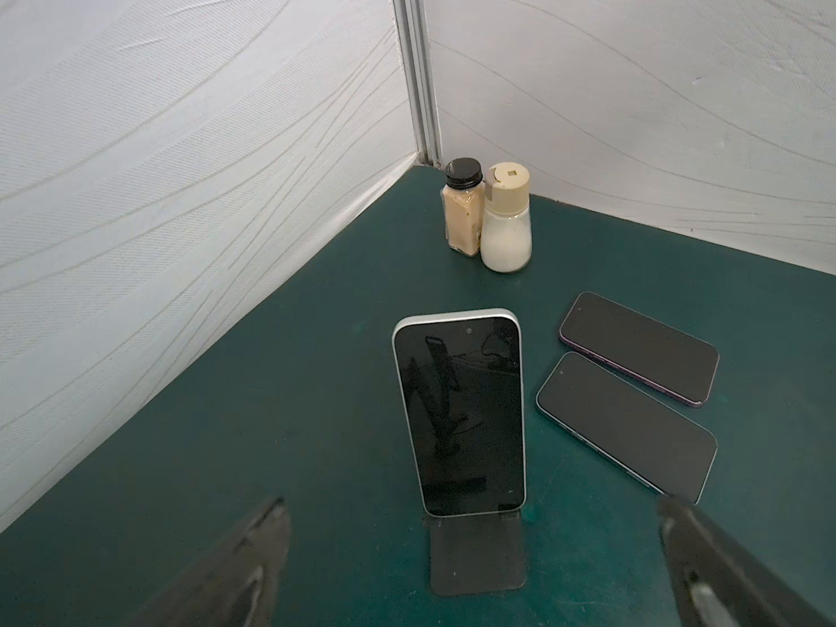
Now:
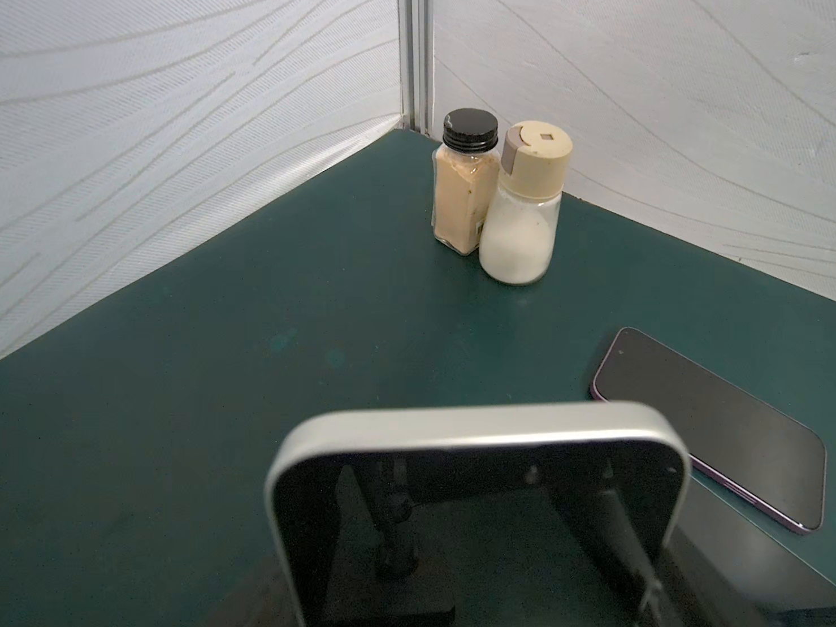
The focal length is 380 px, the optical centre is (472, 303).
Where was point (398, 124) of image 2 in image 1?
[416, 161]
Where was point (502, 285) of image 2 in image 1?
[499, 274]
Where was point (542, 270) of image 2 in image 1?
[526, 260]
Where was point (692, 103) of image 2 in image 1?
[629, 119]
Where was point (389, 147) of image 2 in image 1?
[411, 180]
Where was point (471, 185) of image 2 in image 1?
[468, 210]
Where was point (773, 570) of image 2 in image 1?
[668, 425]
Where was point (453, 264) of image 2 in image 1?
[464, 263]
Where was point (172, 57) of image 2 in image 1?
[272, 158]
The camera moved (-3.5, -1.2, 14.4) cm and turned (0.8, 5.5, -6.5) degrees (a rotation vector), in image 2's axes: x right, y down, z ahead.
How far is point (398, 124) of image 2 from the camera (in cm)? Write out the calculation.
In image 1: (416, 161)
Lens distortion: small, but non-square pixels can throw off triangulation
Depth ≈ 52.3 cm
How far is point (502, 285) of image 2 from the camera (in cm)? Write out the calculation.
In image 1: (499, 274)
Lens distortion: small
Corrected for the turn = (499, 274) rotated by (-0.8, -5.5, 6.5) degrees = (465, 281)
Parallax in x = 465 − 502 = -37 px
Pixels from centre = 465 − 472 = -7 px
Depth = (focal length × move right − pixels from centre × move ahead) ÷ parallax = (380 × (-3.5) − (-7) × 14.4) ÷ (-37) = (-1330 − (-100.8)) ÷ (-37) = -1229.2 ÷ (-37) = 33.2 cm
